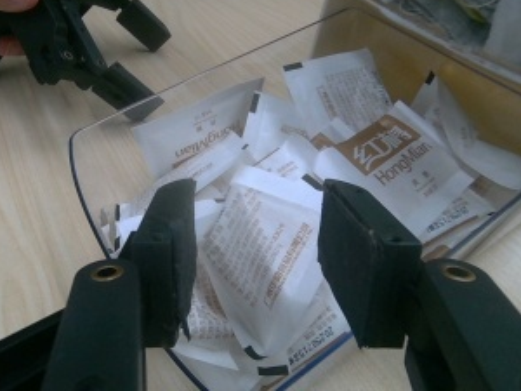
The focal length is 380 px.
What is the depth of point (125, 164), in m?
0.177
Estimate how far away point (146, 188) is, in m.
0.190
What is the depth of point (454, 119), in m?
0.168
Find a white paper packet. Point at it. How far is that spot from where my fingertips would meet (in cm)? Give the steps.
Where the fingertips would meet: at (253, 204), depth: about 11.2 cm
White paper packet: at (174, 136), depth: about 18.0 cm
Forward = object depth - fingertip depth = 18.0 - 11.2 = 6.8 cm
Right of the fingertips: about -3.2 cm
Down from the fingertips: about -2.8 cm
Straight-line distance = sqrt(forward^2 + right^2 + down^2) = sqrt(6.8^2 + (-3.2)^2 + (-2.8)^2) = 8.0 cm
